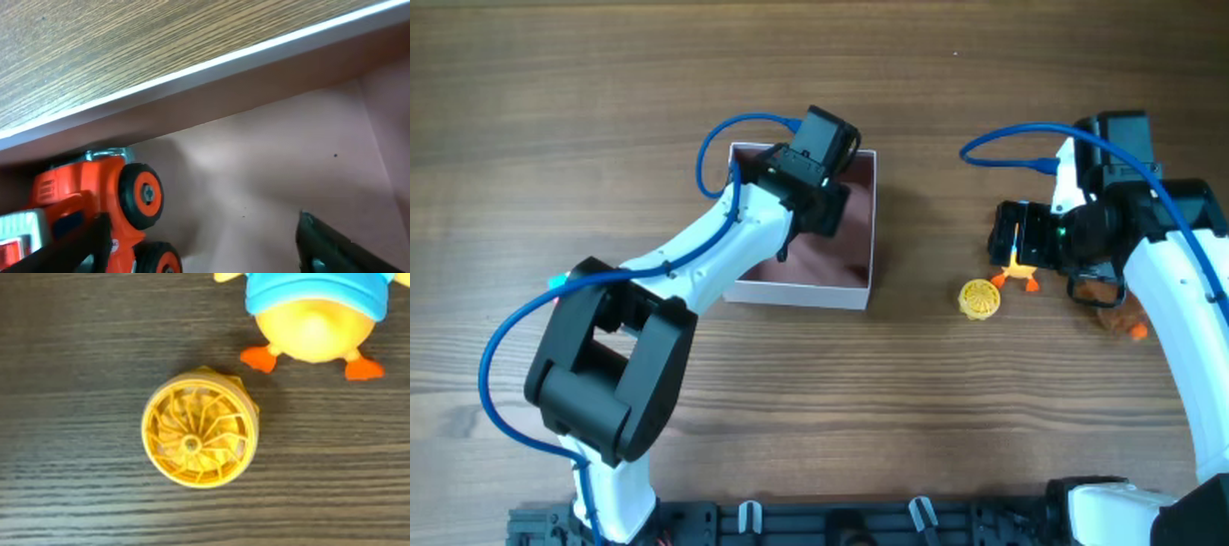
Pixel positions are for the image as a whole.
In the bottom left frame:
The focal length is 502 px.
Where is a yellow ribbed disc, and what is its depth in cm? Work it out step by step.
Pixel: (199, 432)
Opposite edges: (170, 379), (232, 479)
Span in the image = √((232 - 170)² + (479 - 379)²) = 118 px
Actual span ≈ 5.1 cm
Depth = focal length · actual span / span in the image = 502 · 5.1 / 118 = 21.7 cm
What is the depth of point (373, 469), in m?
0.234
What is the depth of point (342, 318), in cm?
17.8
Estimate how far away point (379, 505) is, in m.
0.237
